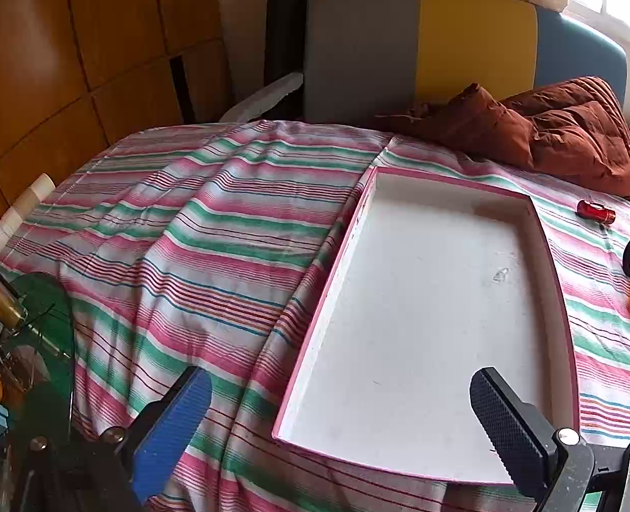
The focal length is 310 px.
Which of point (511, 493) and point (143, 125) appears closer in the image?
point (511, 493)

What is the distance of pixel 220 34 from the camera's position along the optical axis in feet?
3.684

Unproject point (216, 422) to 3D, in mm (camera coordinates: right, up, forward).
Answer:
(-69, -111, 182)

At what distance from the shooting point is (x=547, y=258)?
0.225m

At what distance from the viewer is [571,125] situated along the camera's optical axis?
0.396 metres

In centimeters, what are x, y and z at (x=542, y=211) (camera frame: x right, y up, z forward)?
(29.0, 6.3, 32.0)

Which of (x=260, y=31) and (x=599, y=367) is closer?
(x=599, y=367)

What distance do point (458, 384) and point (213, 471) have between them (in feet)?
0.574

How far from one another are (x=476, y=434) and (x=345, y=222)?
231 millimetres

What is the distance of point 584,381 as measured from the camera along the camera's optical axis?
16.2 centimetres

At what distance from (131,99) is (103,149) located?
0.663ft

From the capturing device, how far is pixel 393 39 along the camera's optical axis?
2.540 ft

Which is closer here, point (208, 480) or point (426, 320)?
point (208, 480)

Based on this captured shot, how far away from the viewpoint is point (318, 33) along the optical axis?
85.0cm

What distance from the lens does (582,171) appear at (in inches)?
13.73

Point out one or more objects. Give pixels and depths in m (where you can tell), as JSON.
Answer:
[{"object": "glass side table", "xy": [39, 328]}, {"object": "pink-rimmed white tray", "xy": [552, 277], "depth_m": 0.210}, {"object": "red toy car", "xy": [595, 212], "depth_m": 0.299}]

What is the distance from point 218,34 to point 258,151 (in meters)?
1.119

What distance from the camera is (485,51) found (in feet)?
2.234
